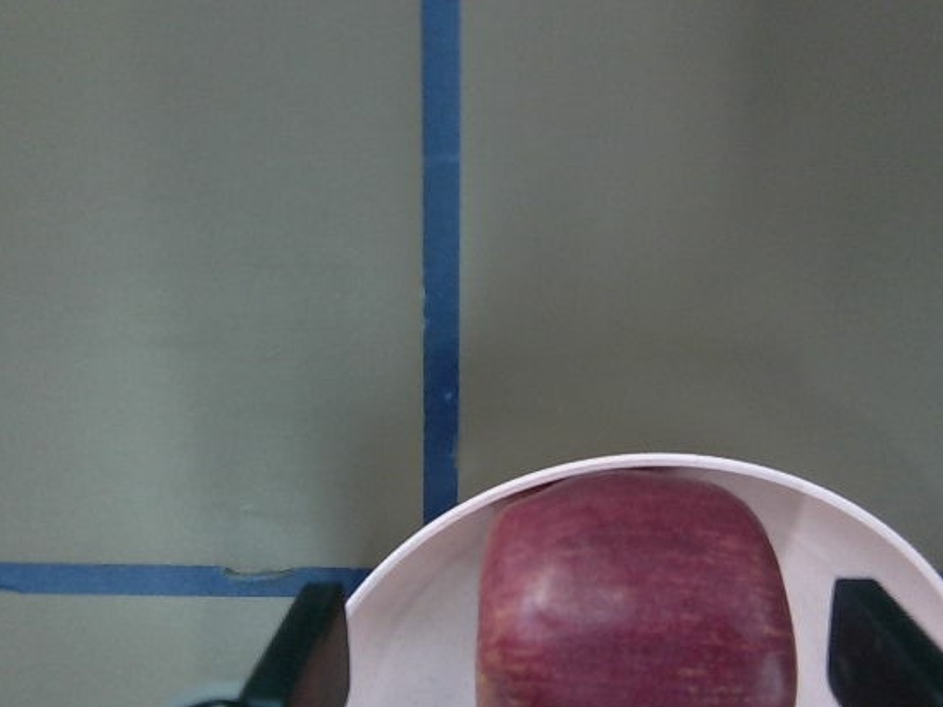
The apple seen at [639, 666] to the right of the gripper? Answer yes or no. -> yes
Should the gripper go down or up in the frame to narrow its gap to the apple seen at [639, 666]? -> down
